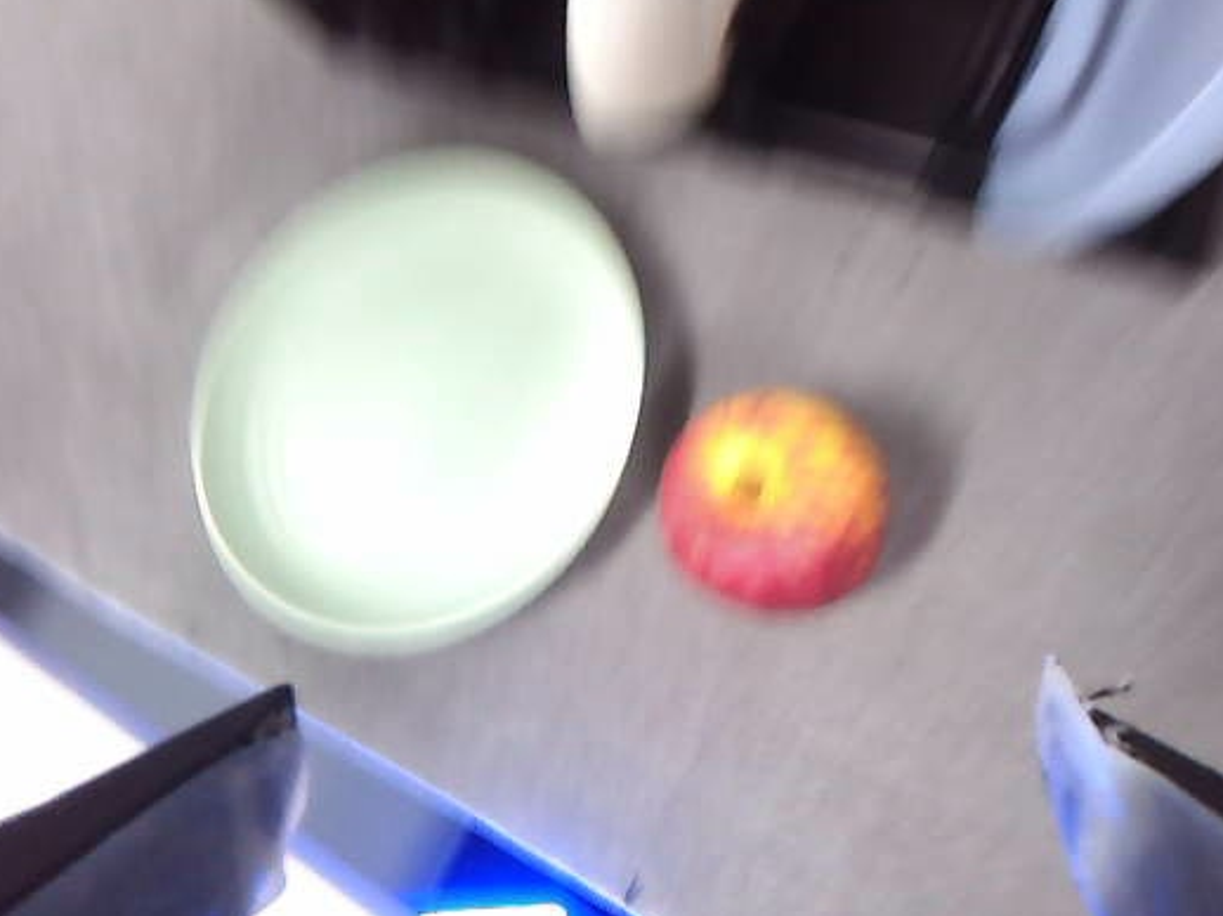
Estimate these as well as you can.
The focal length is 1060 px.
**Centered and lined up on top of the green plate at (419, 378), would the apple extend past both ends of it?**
no

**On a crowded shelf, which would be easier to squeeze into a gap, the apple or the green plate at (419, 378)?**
the apple

